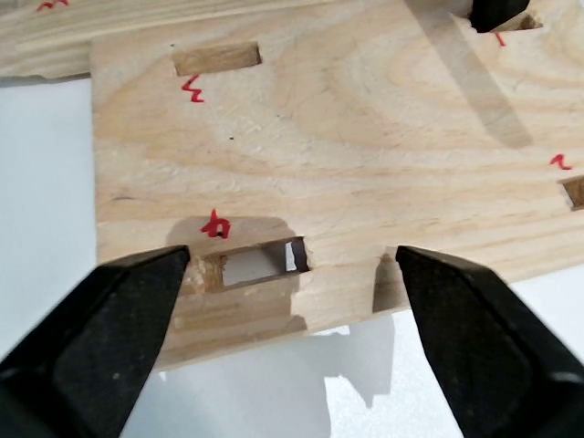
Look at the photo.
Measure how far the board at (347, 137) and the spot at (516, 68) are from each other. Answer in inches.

Approx. 3.5 in

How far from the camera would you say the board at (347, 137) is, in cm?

Approx. 11.6 cm

